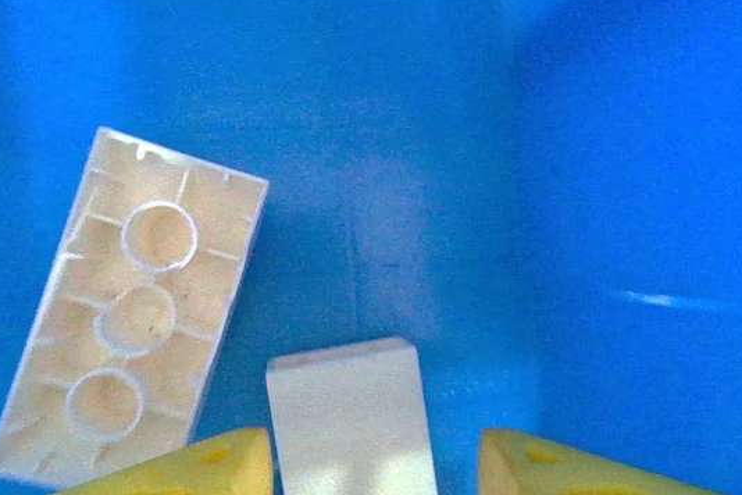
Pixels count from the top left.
<question>If the photo is trimmed a little at a time from the bottom, which of the small tan brick near 352,451 or the upturned tan brick near 129,326 gets cut off first?</question>
<answer>The small tan brick</answer>
<question>If this photo were cut into a left photo and a right photo, which one, right or left, would the upturned tan brick near 129,326 mostly fit into?</question>
<answer>Left</answer>
<question>Making a two-panel strip of the upturned tan brick near 129,326 and the small tan brick near 352,451 arranged as they are in the photo, which panel goes on the left, the small tan brick near 352,451 or the upturned tan brick near 129,326?</question>
<answer>The upturned tan brick</answer>
<question>To drag a selection box from the center of the upturned tan brick near 129,326 to the center of the small tan brick near 352,451 in top-origin pixel coordinates, would the y displacement be negative or positive?</question>
<answer>Positive</answer>
